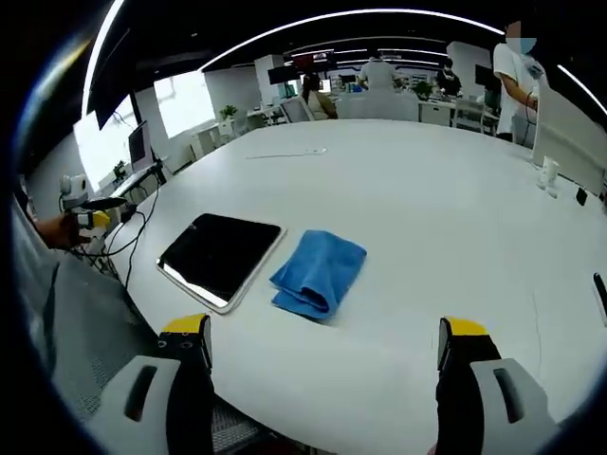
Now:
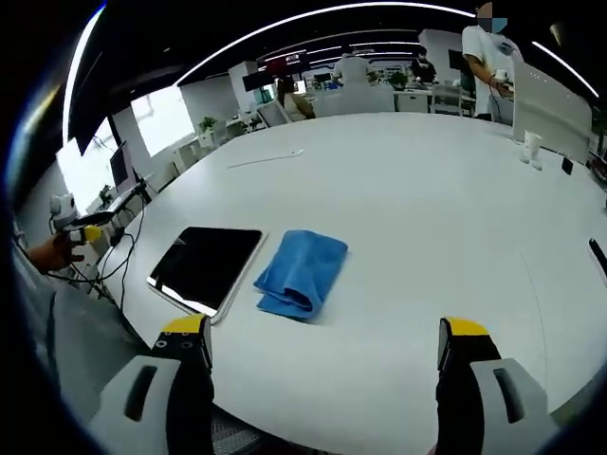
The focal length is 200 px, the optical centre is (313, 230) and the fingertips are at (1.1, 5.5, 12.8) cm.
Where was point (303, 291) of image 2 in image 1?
[320, 292]
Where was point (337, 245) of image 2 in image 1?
[356, 250]
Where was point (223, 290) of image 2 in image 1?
[236, 281]
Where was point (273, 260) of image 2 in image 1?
[291, 257]
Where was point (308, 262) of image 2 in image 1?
[326, 263]
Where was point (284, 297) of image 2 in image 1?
[300, 295]
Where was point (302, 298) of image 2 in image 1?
[318, 298]
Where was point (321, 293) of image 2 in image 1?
[337, 295]
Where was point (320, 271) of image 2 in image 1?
[338, 273]
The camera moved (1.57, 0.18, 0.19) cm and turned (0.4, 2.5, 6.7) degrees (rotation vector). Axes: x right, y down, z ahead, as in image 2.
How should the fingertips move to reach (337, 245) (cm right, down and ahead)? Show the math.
In image 1: (356, 250)
Lens distortion: too large to triangulate
Depth ~ 23.4 cm
Right of the camera = (x - centre x) * depth / focal length = (337 - 313) * 23.4 / 200 = 2.8 cm
Down from the camera = (y - centre y) * depth / focal length = (245 - 230) * 23.4 / 200 = 1.8 cm
Offset = (right, down, depth) - fingertips = (2.8, 1.8, 23.4) - (1.1, 5.5, 12.8) = (1.7, -3.7, 10.6) cm
Between the fingers? no
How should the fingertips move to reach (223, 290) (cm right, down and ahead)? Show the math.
In image 1: (236, 281)
Lens distortion: small
Corrected for the turn = (236, 281) rotated by (-0.4, -2.5, -6.7) degrees = (232, 293)
Parallax in x = 232 - 223 = 9 px, too small to triangulate
Depth ~ 22.7 cm
Right of the camera ~ -11.5 cm
Down from the camera ~ 7.6 cm
Offset = (right, down, depth) - fingertips = (-11.5, 7.6, 22.7) - (1.1, 5.5, 12.8) = (-12.6, 2.1, 9.9) cm
Between the fingers? no
